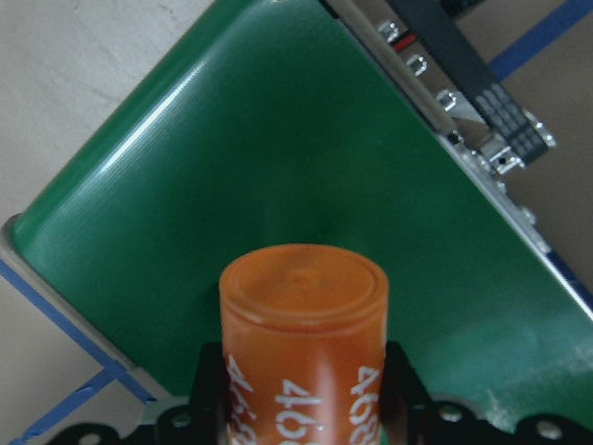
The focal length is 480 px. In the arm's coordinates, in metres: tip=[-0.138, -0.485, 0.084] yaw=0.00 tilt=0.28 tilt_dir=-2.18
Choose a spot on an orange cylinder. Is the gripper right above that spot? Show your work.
Orange cylinder: at (304, 306)
Going straight down, the gripper lands at: (305, 325)
Offset right in the picture ≈ 0.004 m
Offset up in the picture ≈ 0.040 m
Picture right, in the arm's axes = (cos(yaw), sin(yaw)) = (cos(0.00), sin(0.00)) = (1.000, 0.000)
Picture up, in the arm's axes = (-sin(yaw), cos(yaw)) = (0.000, 1.000)
Move = offset right × picture right + offset up × picture up = 0.004 × (1.000, 0.000) + 0.040 × (0.000, 1.000) = (0.004, 0.040) m
New position = tip + move = (-0.138, -0.485) + (0.004, 0.040) = (-0.134, -0.445) m
Length of the move = √(0.004² + 0.040²) = 0.040 m
Lined up (within 0.02 m)? 0.040 ≥ 0.02, so no
